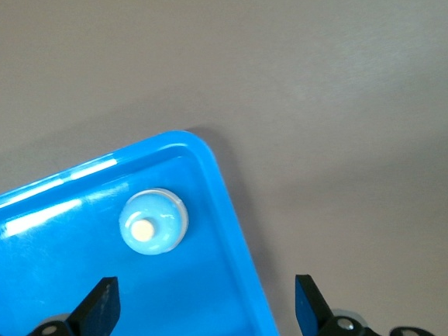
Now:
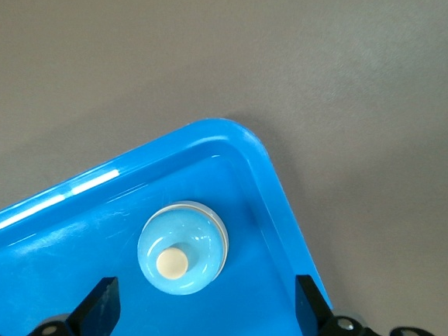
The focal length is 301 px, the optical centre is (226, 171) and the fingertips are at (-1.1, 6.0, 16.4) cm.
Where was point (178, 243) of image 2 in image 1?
[148, 217]
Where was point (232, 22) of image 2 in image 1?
[199, 58]
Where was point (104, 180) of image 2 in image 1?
[97, 169]
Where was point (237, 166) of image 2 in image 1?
[195, 165]
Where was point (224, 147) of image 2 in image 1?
[186, 151]
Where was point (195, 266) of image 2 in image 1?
[160, 234]
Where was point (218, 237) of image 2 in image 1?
[179, 216]
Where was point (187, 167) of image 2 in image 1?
[161, 163]
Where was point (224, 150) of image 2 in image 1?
[186, 153]
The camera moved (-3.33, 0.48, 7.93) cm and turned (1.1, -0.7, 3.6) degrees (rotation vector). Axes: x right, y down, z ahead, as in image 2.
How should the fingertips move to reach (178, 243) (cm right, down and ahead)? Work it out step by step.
In image 1: (148, 217)
Lens distortion: small
Corrected for the turn = (148, 217) rotated by (-1.1, 0.7, -3.6) degrees = (155, 227)
Disparity in x = 155 - 178 = -23 px
Pixels from centre = 155 - 226 = -71 px
Depth = (focal length * move right - pixels from centre * move ahead) / disparity = (301 * (-3.33) - (-71) * 7.93) / (-23) = (-1002.33 - (-563.03)) / (-23) = -439.3 / (-23) = 19.1 cm
Right of the camera = (x - centre x) * depth / focal length = (178 - 226) * 19.1 / 301 = -3.0 cm
Down from the camera = (y - centre y) * depth / focal length = (243 - 171) * 19.1 / 301 = 4.6 cm
Offset = (right, down, depth) - fingertips = (-3.0, 4.6, 19.1) - (-1.1, 6.0, 16.4) = (-1.9, -1.4, 2.7) cm
Between the fingers? no
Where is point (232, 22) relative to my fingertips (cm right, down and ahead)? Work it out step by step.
In image 1: (199, 58)
Lens distortion: small
Corrected for the turn = (199, 58) rotated by (-1.1, 0.7, -3.6) degrees = (196, 66)
Disparity in y = 66 - 22 = 44 px
Pixels from centre = 66 - 171 = -105 px
Depth = (focal length * move down - pixels from centre * move ahead) / disparity = (301 * 0.48 - (-105) * 7.93) / 44 = (144.48 - (-832.65)) / 44 = 977.13 / 44 = 22.2 cm
Right of the camera = (x - centre x) * depth / focal length = (232 - 226) * 22.2 / 301 = 0.4 cm
Down from the camera = (y - centre y) * depth / focal length = (22 - 171) * 22.2 / 301 = -11.0 cm
Offset = (right, down, depth) - fingertips = (0.4, -11.0, 22.2) - (-1.1, 6.0, 16.4) = (1.5, -17.0, 5.8) cm
Between the fingers? no
